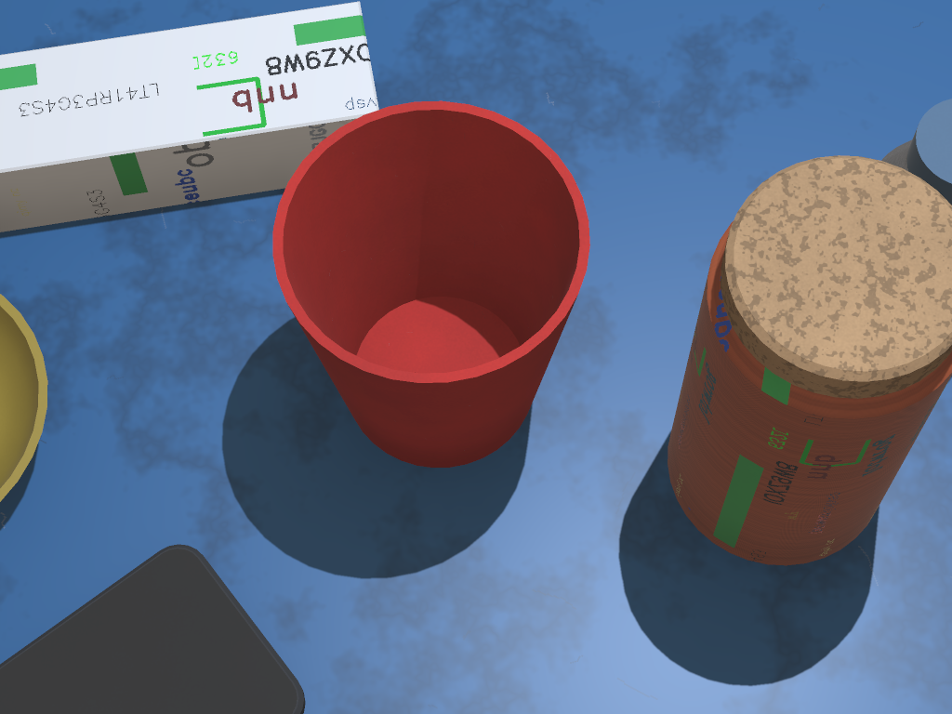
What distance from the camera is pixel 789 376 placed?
1.599 ft

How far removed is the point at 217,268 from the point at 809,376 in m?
0.252

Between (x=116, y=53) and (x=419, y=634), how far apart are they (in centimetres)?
22.3

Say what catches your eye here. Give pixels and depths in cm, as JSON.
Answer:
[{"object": "cup", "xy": [433, 272], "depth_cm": 63.8}]

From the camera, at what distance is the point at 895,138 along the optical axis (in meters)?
0.679

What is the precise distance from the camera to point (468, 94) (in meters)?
0.688

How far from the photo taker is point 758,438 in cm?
52.3

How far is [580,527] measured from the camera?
0.620 m

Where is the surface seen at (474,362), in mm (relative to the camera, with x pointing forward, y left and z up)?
(640, 0, -2)

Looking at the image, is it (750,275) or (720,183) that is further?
(720,183)

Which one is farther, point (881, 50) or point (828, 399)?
point (881, 50)

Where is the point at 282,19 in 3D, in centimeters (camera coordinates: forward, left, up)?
(65.3, 6.7, 11.6)

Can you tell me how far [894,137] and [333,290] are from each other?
217 mm

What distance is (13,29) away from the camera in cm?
70.0

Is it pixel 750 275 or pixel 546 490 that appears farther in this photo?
pixel 546 490

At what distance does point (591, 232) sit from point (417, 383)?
15.5cm

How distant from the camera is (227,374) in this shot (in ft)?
2.110

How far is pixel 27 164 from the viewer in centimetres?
63.0
